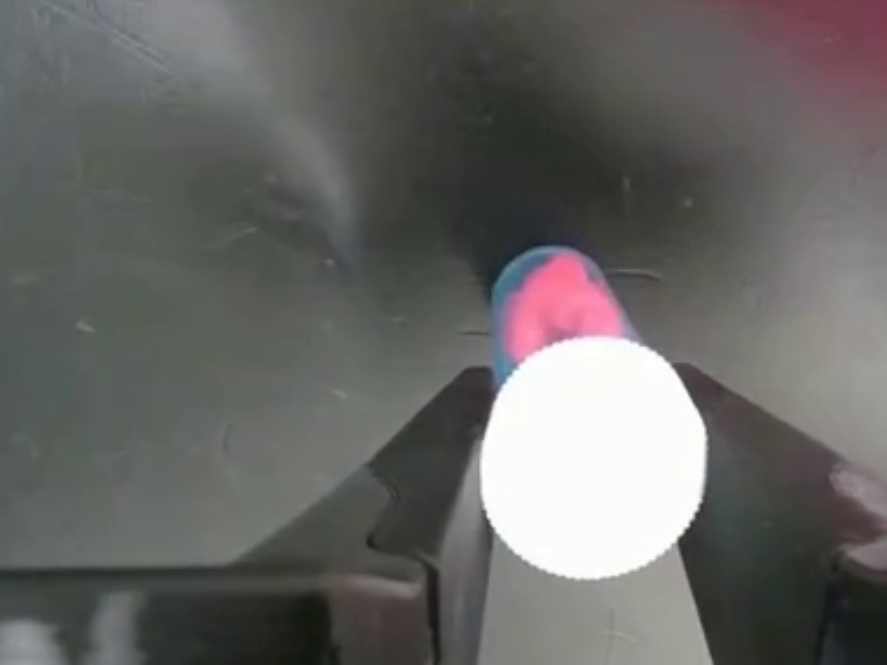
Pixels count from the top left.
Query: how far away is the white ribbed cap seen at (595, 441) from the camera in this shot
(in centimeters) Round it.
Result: I'd say 8 cm.
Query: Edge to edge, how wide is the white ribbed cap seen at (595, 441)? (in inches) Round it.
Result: Looks like 1 in.
